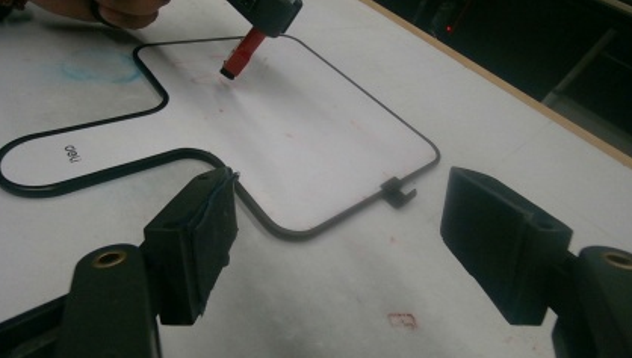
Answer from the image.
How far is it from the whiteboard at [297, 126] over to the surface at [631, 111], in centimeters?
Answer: Roughly 157.6 cm.
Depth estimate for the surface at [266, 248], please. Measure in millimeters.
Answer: Roughly 160 mm.
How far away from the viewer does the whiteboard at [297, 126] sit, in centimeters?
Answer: Roughly 23.1 cm.
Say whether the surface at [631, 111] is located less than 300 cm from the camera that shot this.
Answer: Yes.
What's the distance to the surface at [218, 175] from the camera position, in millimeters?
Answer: Roughly 91 mm.
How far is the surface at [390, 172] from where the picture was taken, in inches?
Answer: Roughly 8.7 in.
